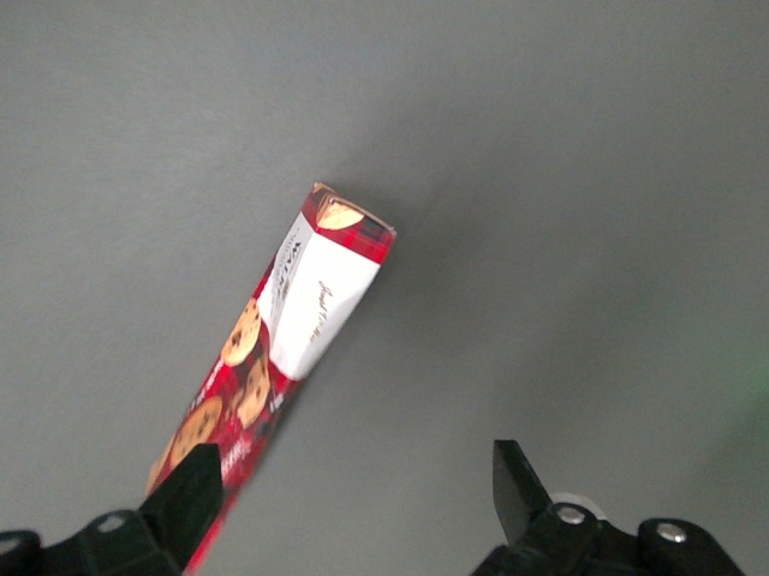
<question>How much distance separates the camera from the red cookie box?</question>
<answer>251 mm.</answer>
